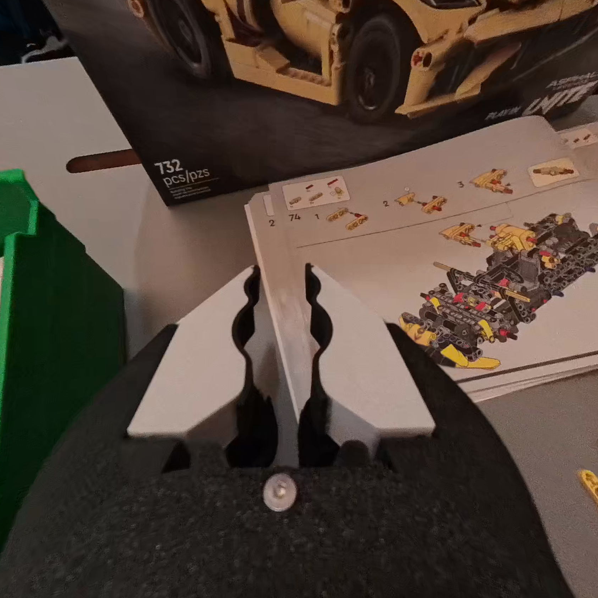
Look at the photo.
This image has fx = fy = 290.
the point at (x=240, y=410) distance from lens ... 0.070 m.
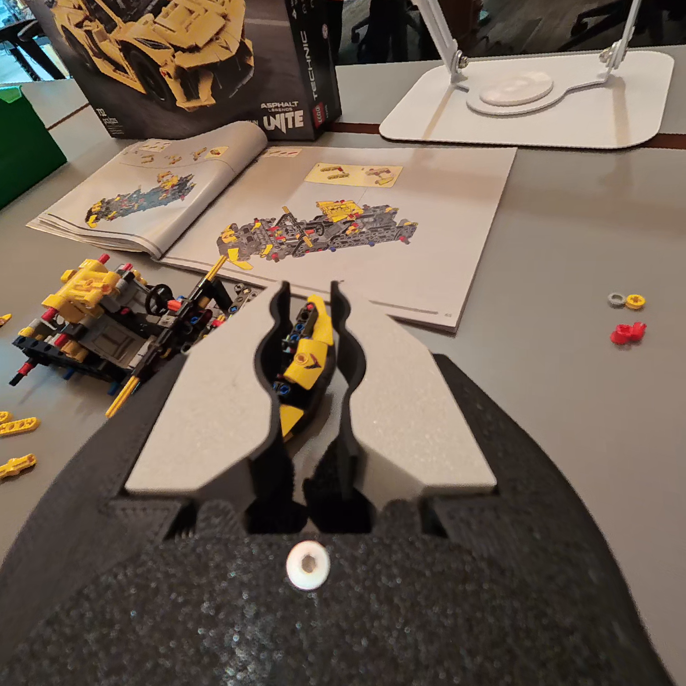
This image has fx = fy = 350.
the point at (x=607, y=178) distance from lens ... 0.260 m.
